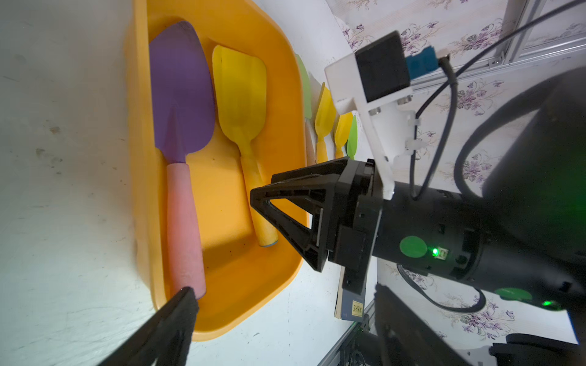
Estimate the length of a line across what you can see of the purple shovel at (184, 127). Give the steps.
True size ≈ 21.4 cm
Opposite edges: (178, 23), (196, 297)
Apparent size = sqrt((196 - 178)^2 + (297 - 23)^2) = 275 px
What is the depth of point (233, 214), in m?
0.232
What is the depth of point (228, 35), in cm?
20.2
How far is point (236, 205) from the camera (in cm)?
23.6
